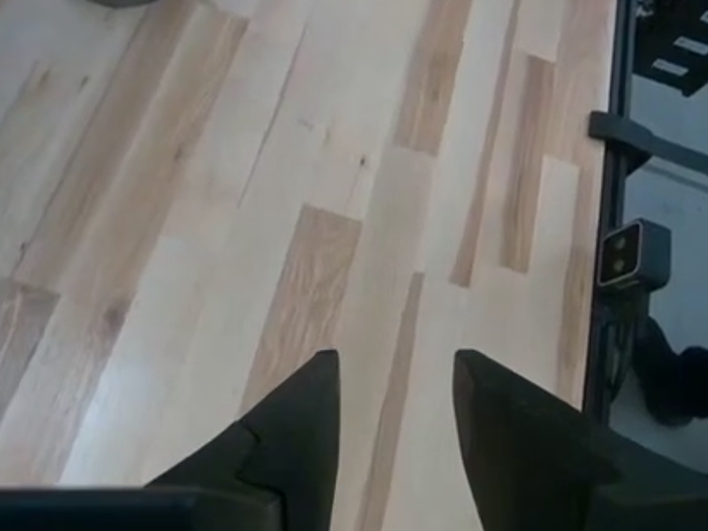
Out of point (100, 24) and point (500, 452), the one further from the camera is point (100, 24).
Seen from the camera, point (105, 431) lies at a depth of 0.336 m.
The vector from point (291, 140) to point (572, 340) has a length of 0.261 m.
Point (572, 340) has a depth from the camera of 0.417 m.
Along the optical axis, point (312, 33) is offset behind point (214, 288) by 0.091 m.
